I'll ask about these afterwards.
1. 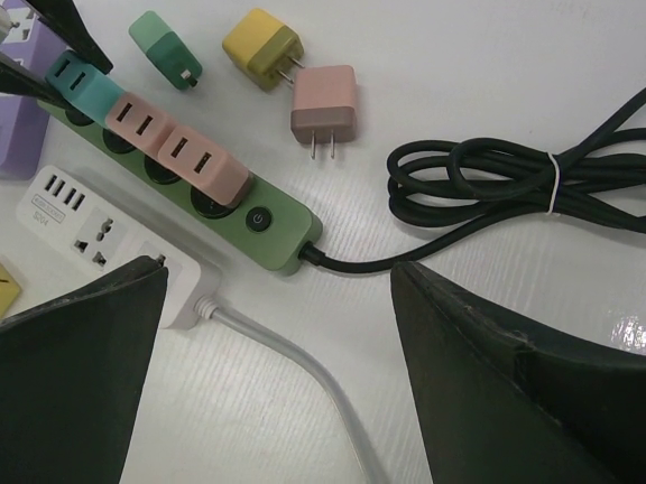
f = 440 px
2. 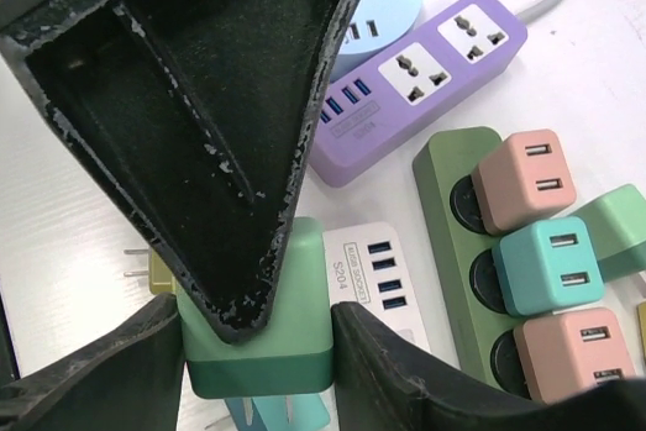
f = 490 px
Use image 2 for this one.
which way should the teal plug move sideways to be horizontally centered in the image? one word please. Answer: left
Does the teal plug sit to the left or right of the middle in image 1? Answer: left
